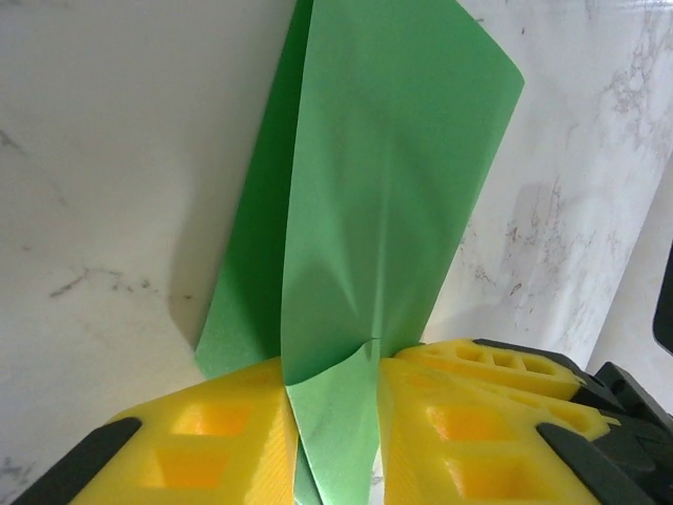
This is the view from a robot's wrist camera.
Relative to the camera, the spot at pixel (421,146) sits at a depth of 11.7 centimetres.
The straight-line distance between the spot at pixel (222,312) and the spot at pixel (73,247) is 3.3 centimetres.
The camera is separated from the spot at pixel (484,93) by 13.3 centimetres.
